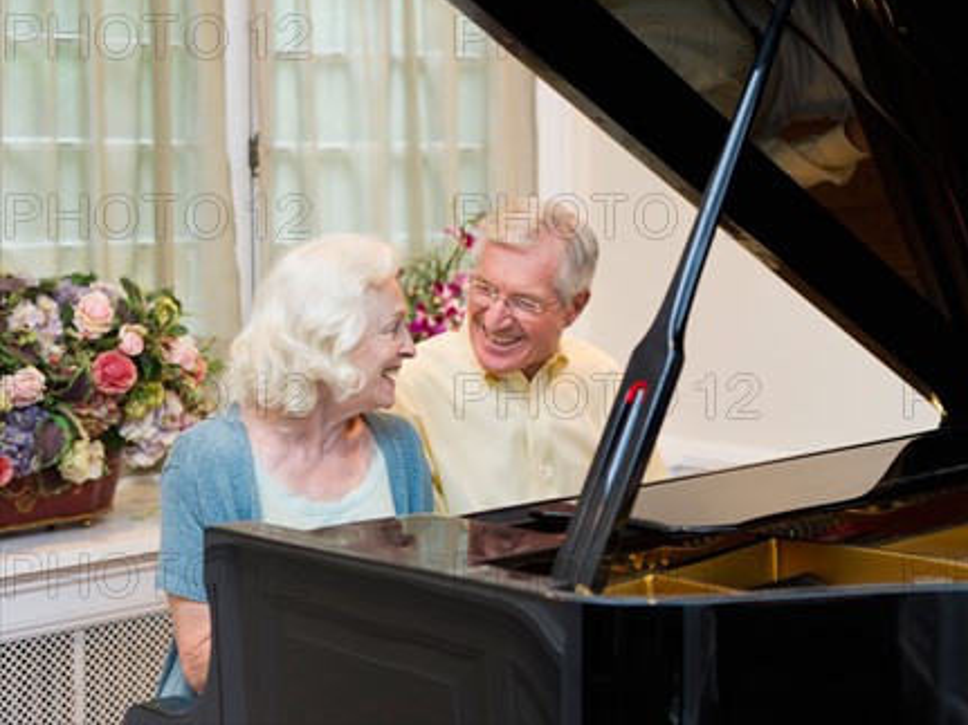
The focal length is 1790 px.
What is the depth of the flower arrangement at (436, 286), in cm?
411.7
